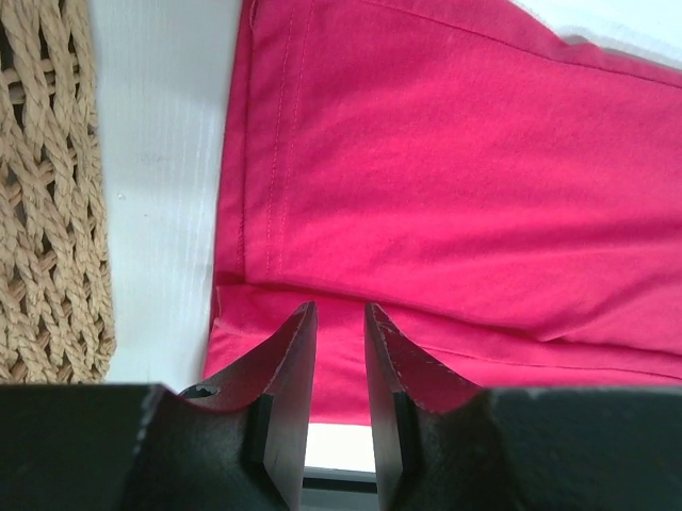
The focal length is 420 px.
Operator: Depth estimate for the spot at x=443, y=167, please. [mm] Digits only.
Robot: 192
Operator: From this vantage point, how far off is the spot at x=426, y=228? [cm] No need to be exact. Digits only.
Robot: 21
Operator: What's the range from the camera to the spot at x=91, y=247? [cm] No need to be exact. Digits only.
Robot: 20
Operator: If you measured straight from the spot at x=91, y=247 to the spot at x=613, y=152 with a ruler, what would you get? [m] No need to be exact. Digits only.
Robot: 0.25
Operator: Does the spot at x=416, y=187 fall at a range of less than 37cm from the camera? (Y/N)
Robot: Y
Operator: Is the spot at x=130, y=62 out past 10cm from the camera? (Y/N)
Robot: Y
